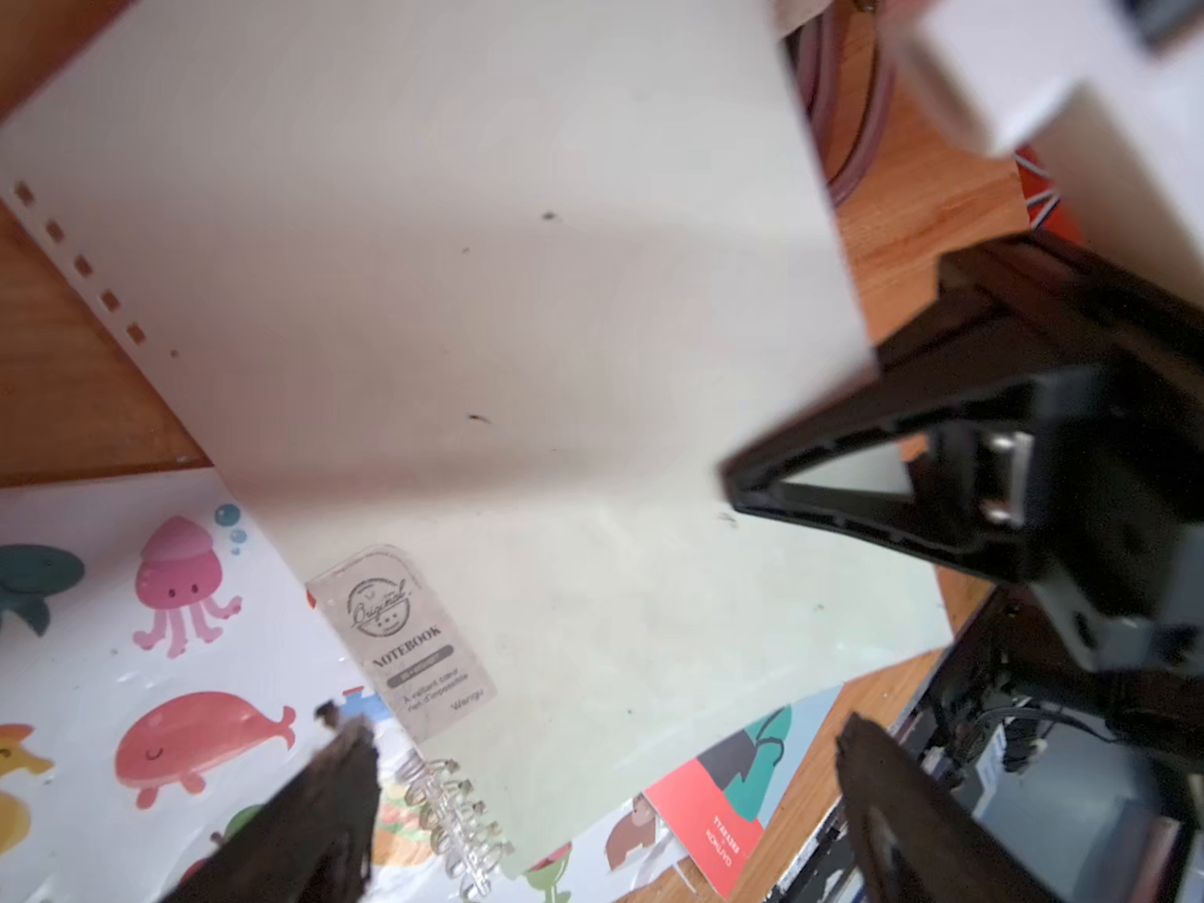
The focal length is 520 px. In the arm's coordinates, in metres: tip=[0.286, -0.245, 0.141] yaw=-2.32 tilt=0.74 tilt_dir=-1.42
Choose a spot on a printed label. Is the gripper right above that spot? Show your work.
Printed label: at (406, 640)
Spot straight below the gripper: (460, 645)
Offset right in the image ≈ -0.014 m
Offset up in the image ≈ 0.001 m
Image right, in the arm's axes = (cos(yaw), sin(yaw)) = (cos(-2.32), sin(-2.32)) = (-0.681, -0.732)
Image up, in the arm's axes = (-sin(yaw), cos(yaw)) = (0.732, -0.681)
Move = offset right · image right + offset up · image up = -0.014 · (-0.681, -0.732) + 0.001 · (0.732, -0.681) = (0.010, 0.010) m
Goal = tip + move = (0.286, -0.245) + (0.010, 0.010) = (0.296, -0.235) m
Distance to move = √(0.010² + 0.010²) = 0.014 m
Lined up (within 0.02 m)? 0.014 < 0.02, so yes
